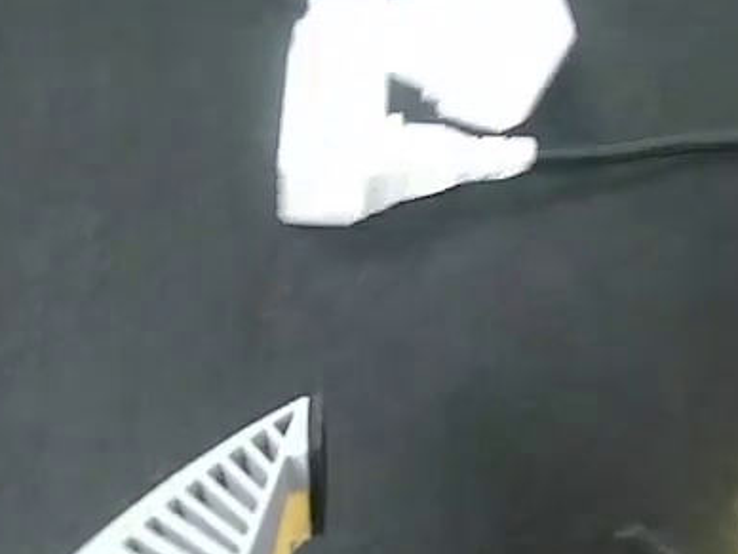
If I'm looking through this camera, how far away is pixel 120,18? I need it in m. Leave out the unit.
0.248

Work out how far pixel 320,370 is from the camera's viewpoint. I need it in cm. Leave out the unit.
20.8

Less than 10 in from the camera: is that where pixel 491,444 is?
Yes

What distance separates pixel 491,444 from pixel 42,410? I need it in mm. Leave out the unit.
105

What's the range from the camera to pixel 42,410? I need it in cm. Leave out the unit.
20.1

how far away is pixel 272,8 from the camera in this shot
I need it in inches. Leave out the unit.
9.9

